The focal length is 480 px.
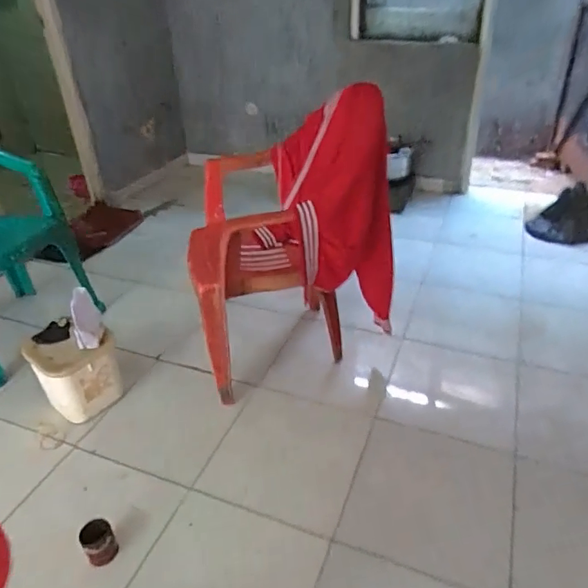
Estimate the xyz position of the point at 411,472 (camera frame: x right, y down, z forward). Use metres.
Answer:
(0.399, 0.604, 1.661)

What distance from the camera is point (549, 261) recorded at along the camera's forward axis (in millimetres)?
2139

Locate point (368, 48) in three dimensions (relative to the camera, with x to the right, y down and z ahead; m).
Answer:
(0.414, -1.359, 2.620)

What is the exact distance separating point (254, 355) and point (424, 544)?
0.819m

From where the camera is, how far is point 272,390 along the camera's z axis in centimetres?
167.1

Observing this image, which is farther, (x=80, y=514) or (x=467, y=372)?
(x=467, y=372)

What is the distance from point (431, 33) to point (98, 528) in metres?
2.644

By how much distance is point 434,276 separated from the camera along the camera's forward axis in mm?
2120

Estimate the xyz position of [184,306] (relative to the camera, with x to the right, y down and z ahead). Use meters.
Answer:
(-0.458, 0.052, 2.054)

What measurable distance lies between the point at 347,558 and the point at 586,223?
197.5 cm

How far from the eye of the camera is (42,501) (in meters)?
1.299

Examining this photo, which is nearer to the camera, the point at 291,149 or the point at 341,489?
the point at 341,489

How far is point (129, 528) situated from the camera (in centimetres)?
125.3

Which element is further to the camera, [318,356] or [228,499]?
[318,356]

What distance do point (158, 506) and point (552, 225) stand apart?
2204mm

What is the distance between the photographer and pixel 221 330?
1440 millimetres

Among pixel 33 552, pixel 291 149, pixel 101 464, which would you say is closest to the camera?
pixel 33 552

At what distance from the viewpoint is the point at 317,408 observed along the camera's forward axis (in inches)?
62.64

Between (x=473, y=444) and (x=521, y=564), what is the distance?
46.9cm

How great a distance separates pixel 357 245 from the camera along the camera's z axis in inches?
55.31

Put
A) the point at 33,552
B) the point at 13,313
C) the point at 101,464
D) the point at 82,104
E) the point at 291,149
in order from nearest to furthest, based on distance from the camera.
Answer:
the point at 33,552, the point at 101,464, the point at 291,149, the point at 13,313, the point at 82,104

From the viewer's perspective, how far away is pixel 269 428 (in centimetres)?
154.2

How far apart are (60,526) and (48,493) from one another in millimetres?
113
